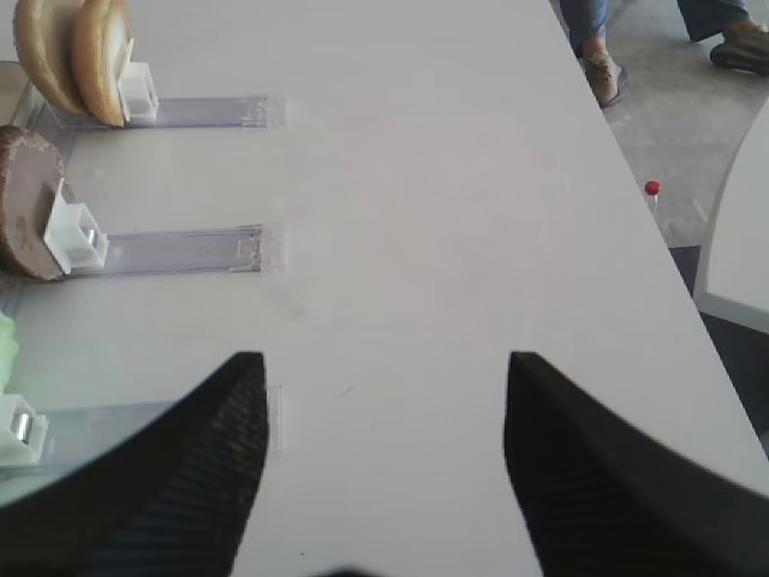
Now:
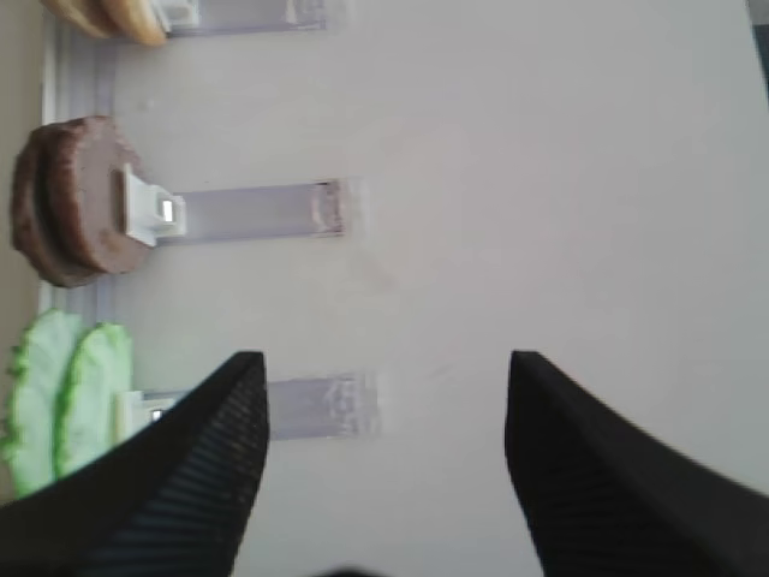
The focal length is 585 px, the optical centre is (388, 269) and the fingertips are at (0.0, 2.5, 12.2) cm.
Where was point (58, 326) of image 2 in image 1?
out of view
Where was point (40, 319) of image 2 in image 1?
out of view
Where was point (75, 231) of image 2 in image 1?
out of view
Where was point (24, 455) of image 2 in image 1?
out of view
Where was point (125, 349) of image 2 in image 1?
[8, 348]
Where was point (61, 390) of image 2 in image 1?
out of view
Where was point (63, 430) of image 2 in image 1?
out of view
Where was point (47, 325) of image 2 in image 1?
out of view
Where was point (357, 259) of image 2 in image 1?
[272, 294]
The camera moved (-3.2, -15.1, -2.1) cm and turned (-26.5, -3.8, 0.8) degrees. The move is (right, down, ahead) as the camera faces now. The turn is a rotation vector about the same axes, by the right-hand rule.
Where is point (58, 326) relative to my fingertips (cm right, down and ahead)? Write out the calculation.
In image 1: out of view, so can't triangulate
Depth ≈ 27.7 cm
Right of the camera ≈ -15.4 cm
Down from the camera ≈ 2.6 cm
From the fingertips = (right, down, depth) - fingertips = (-15.4, 2.6, 27.7) - (0.0, 2.5, 12.2) = (-15.4, 0.1, 15.5) cm
Between the fingers? no
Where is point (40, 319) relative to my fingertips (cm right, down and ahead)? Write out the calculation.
In image 1: out of view, so can't triangulate
Depth ≈ 26.9 cm
Right of the camera ≈ -15.8 cm
Down from the camera ≈ 2.2 cm
From the fingertips = (right, down, depth) - fingertips = (-15.8, 2.2, 26.9) - (0.0, 2.5, 12.2) = (-15.8, -0.3, 14.7) cm
Between the fingers? no
